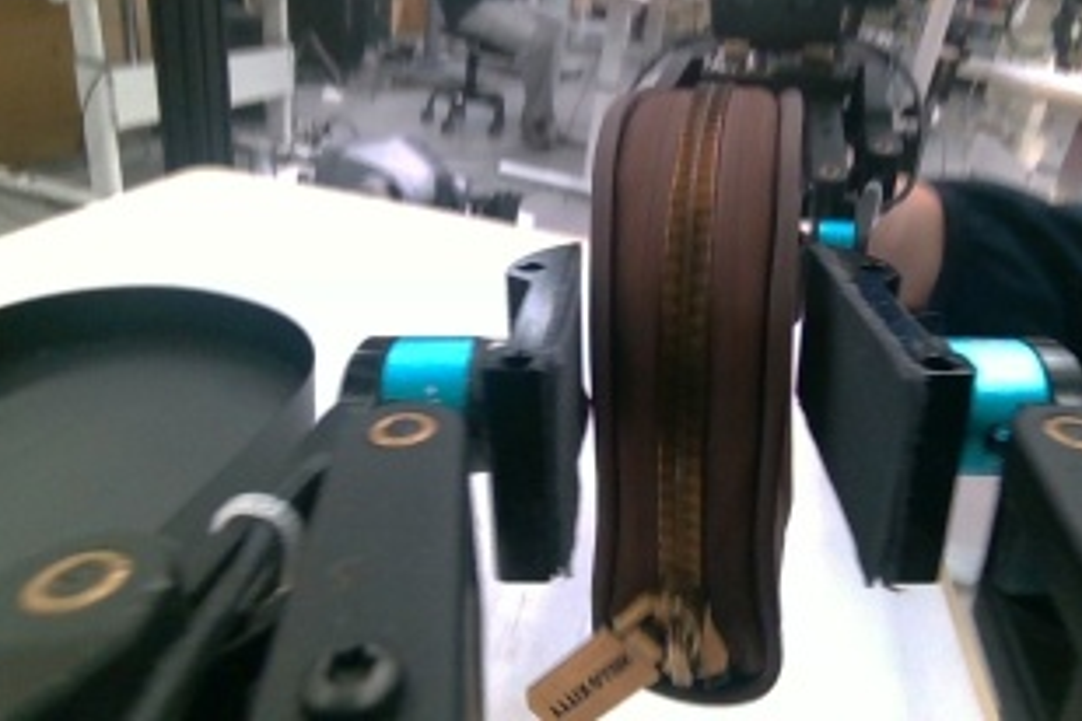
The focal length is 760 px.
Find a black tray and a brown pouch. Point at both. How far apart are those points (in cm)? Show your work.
Black tray: at (99, 407), depth ≈ 33.4 cm
Brown pouch: at (695, 197), depth ≈ 9.5 cm
Gap across the image ≈ 24.9 cm
Depth gap = 33.4 - 9.5 = 23.9 cm
Straight-line distance = √(gap across the image² + depth gap²) = √(24.9² + 23.9²) = 34.5 cm
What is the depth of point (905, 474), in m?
0.079
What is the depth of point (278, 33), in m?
2.556
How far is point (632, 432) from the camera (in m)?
0.099
